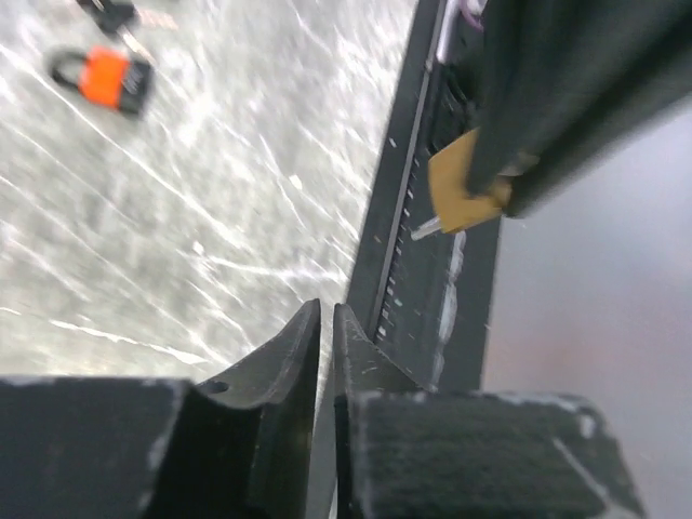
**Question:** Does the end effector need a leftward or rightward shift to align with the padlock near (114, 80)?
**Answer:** I'm going with left.

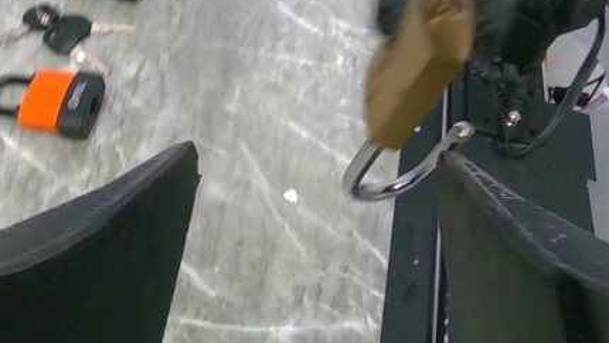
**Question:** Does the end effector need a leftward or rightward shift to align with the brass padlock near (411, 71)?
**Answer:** I'm going with right.

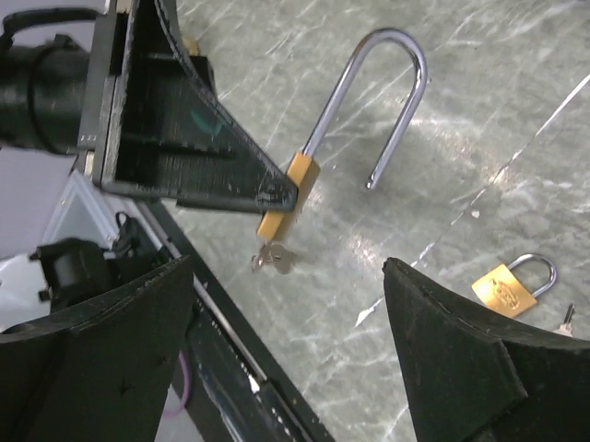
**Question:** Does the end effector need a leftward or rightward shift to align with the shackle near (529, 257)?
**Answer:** I'm going with right.

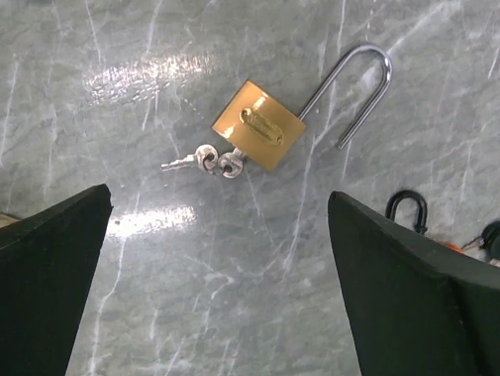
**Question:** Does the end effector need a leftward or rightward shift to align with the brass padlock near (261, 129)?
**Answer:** I'm going with right.

